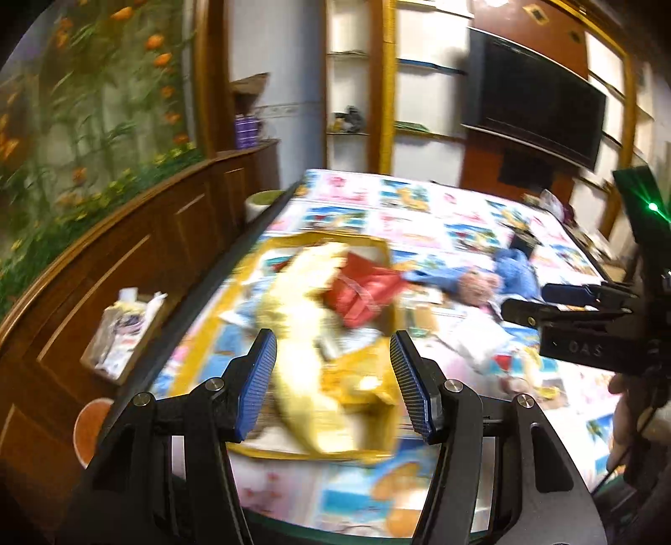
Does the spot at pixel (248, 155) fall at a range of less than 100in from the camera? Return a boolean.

true

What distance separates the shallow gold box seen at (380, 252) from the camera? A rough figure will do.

14in.

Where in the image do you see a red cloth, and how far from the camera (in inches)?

(361, 289), 10in

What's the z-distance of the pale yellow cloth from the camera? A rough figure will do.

9in, roughly.

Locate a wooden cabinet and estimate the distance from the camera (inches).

(126, 268), 29in

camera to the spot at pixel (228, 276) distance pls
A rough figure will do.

Looks like 14in.

